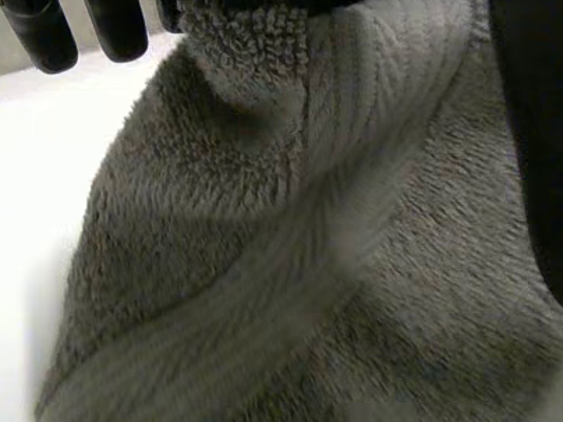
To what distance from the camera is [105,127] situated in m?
0.465

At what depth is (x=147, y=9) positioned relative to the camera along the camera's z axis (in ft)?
2.126

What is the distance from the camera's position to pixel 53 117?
0.495 metres

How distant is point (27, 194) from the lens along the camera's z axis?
39.8cm

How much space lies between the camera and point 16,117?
0.508 meters
